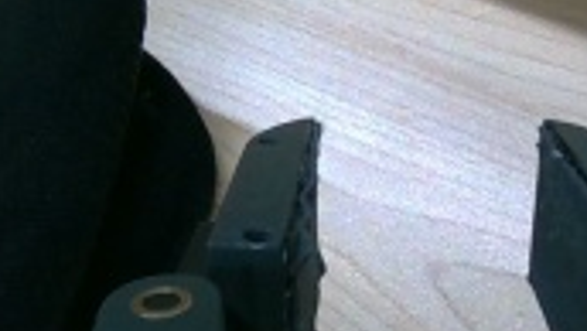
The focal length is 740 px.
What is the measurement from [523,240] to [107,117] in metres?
0.09

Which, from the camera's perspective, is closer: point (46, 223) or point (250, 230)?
point (250, 230)

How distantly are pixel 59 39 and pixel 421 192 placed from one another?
0.270 ft

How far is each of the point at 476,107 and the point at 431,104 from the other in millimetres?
10

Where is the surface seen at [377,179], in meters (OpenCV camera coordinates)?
(0.020, 0.003, 0.170)

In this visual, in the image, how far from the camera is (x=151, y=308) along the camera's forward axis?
0.236ft

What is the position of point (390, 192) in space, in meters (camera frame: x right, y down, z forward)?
(0.022, 0.006, 0.168)

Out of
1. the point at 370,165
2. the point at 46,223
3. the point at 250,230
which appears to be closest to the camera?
the point at 250,230

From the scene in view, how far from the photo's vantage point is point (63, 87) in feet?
0.49

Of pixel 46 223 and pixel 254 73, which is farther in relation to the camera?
pixel 254 73

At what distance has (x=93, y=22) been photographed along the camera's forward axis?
0.15 m

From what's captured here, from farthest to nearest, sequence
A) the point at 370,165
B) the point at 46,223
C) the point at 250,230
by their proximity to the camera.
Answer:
the point at 370,165, the point at 46,223, the point at 250,230

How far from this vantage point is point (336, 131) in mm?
177

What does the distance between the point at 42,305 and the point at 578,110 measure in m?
0.12

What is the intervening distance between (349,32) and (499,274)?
71 millimetres

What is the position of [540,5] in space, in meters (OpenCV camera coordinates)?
(0.059, -0.038, 0.170)

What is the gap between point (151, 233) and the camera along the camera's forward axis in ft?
0.55

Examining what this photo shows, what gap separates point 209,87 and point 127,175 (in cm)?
3.5

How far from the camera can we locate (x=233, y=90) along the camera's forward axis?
19.0 cm

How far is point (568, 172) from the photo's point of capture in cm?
8.5

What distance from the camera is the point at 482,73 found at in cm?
16.9

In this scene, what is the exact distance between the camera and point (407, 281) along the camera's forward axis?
6.30 inches

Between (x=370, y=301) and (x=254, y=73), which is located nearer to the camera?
(x=370, y=301)
